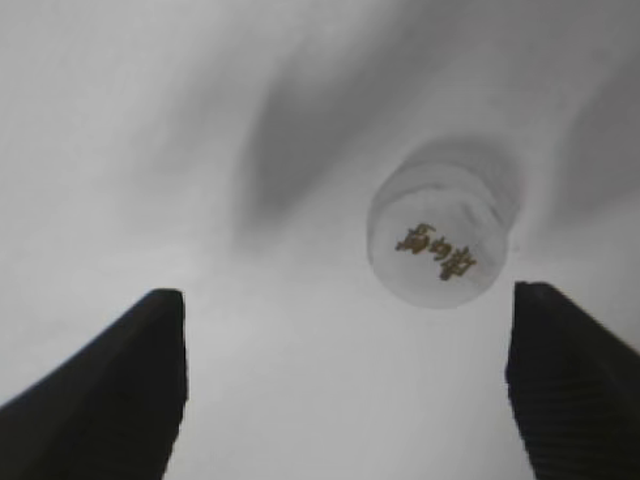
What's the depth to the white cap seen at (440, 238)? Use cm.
The depth is 11.7 centimetres.
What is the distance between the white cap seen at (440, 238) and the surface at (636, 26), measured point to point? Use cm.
Best guess: 5.1 centimetres.
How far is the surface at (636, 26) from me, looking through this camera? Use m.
I'd estimate 0.110 metres.
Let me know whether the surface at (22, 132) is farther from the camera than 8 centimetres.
Yes.
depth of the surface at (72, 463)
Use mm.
Around 78 millimetres.
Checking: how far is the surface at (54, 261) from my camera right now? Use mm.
Roughly 151 millimetres.
